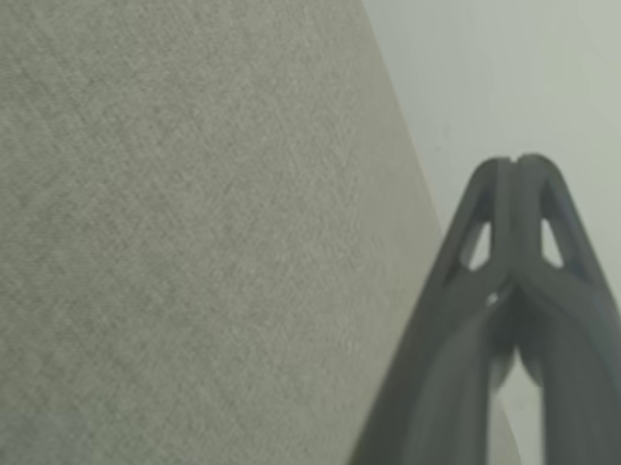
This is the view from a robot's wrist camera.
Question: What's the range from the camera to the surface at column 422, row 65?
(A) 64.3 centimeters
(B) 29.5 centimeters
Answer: (A)

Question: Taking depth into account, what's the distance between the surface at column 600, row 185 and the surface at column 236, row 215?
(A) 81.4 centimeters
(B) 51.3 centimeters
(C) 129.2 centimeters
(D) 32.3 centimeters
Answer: (B)

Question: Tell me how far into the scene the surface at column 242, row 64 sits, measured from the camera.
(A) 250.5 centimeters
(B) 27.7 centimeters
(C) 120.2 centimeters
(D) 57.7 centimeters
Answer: (B)

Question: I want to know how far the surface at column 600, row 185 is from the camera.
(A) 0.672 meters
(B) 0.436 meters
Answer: (A)

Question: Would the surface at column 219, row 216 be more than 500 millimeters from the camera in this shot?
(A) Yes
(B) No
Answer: (B)

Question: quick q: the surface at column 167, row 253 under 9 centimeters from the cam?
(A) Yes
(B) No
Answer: (B)

